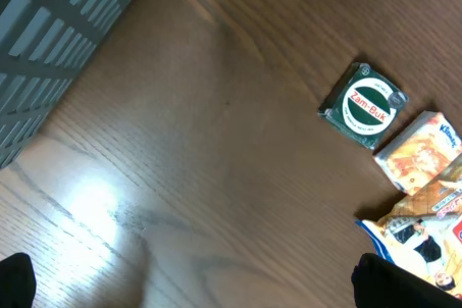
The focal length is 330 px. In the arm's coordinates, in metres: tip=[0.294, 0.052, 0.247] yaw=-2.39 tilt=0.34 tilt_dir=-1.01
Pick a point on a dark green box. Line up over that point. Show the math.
Dark green box: at (362, 106)
Going straight down, the gripper lands at: (173, 158)
Gap right in the picture ≈ 0.186 m
Gap up in the picture ≈ 0.057 m
Picture right, in the arm's axes = (cos(yaw), sin(yaw)) = (cos(-2.39), sin(-2.39)) = (-0.731, -0.683)
Picture up, in the arm's axes = (-sin(yaw), cos(yaw)) = (0.683, -0.731)
Move = gap right × picture right + gap up × picture up = 0.186 × (-0.731, -0.683) + 0.057 × (0.683, -0.731) = (-0.097, -0.169) m
New position = tip + move = (0.294, 0.052) + (-0.097, -0.169) = (0.197, -0.117) m
Distance to move = √((-0.097)² + (-0.169)²) = 0.195 m
Lined up before the move (within 0.02 m)? 0.195 ≥ 0.02, so no
